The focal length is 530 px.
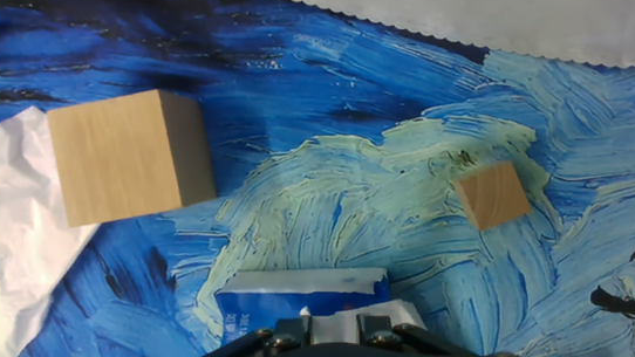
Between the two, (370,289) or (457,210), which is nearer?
(370,289)

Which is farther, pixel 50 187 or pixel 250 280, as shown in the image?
pixel 50 187

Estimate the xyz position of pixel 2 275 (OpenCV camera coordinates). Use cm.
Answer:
(-18.9, 5.9, 33.0)

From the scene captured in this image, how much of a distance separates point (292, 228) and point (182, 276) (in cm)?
7.4

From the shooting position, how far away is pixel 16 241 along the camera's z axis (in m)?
0.326

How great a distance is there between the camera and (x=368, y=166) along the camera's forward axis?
0.315m

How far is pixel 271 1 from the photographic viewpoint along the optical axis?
0.315m

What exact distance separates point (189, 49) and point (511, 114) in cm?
19.4

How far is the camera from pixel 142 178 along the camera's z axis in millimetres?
268

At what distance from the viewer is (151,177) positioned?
267 mm

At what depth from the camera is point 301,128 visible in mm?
316

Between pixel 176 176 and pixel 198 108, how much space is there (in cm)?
6.7

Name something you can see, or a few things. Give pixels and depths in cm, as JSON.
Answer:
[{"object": "tissue pack", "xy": [298, 304], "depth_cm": 27.7}, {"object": "loose white sheet", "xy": [6, 248], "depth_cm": 32.8}]

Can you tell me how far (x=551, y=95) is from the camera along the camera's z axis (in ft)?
0.996

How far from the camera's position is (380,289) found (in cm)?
28.7

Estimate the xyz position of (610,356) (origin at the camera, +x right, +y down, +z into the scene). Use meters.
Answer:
(0.174, 0.106, 0.308)

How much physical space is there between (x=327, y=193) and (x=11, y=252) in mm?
193
